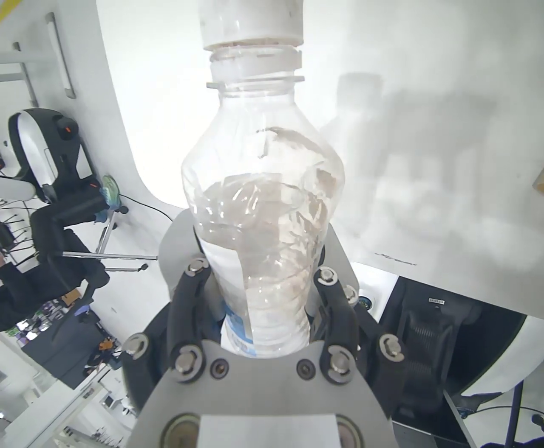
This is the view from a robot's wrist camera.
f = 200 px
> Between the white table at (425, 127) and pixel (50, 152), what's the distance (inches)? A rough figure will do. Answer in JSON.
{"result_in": 73}
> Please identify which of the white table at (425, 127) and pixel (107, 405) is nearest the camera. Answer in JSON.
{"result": "white table at (425, 127)"}
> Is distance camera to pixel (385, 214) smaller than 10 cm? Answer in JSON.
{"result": false}
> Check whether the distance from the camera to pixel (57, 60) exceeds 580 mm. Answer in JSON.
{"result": true}
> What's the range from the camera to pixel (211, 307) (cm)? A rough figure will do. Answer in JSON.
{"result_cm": 9}
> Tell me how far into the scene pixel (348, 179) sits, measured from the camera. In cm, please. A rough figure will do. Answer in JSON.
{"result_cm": 18}
